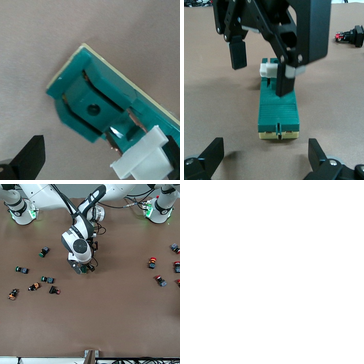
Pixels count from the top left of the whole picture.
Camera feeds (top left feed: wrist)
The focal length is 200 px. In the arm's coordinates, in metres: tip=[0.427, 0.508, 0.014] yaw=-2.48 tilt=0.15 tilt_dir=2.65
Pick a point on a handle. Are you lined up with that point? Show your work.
Handle: at (148, 159)
Spot straight below the gripper: (102, 126)
Offset right in the picture: about 0.029 m
Offset up in the picture: about 0.009 m (as if seen from straight overhead; perspective puts the point's pixel below the landing spot)
Picture right, in the arm's axes = (cos(yaw), sin(yaw)) = (cos(-2.48), sin(-2.48)) = (-0.789, -0.614)
Picture up, in the arm's axes = (-sin(yaw), cos(yaw)) = (0.614, -0.789)
Move = offset right * picture right + offset up * picture up = 0.029 * (-0.789, -0.614) + 0.009 * (0.614, -0.789) = (-0.017, -0.025) m
New position = tip + move = (0.427, 0.508) + (-0.017, -0.025) = (0.410, 0.483) m
Length of the move = sqrt((-0.017)^2 + (-0.025)^2) = 0.030 m
Lined up (within 0.02 m)? 0.030 >= 0.02, so no
